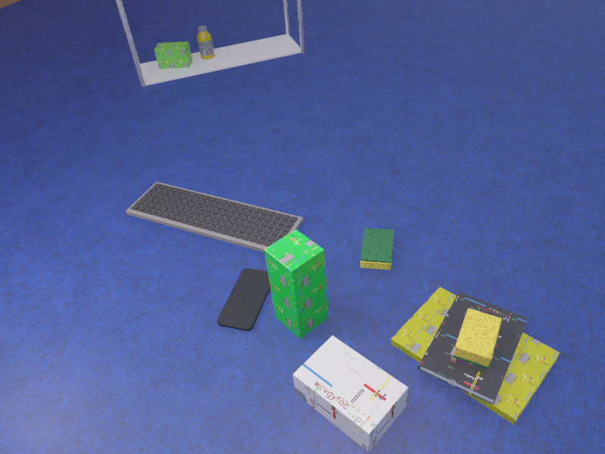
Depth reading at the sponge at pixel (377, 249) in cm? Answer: 111 centimetres
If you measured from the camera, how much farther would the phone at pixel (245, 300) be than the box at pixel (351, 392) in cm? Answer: 23 centimetres
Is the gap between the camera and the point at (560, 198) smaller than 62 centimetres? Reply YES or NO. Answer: NO
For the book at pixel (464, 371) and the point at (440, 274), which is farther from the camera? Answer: the point at (440, 274)
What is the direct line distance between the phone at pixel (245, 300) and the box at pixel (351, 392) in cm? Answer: 32 centimetres
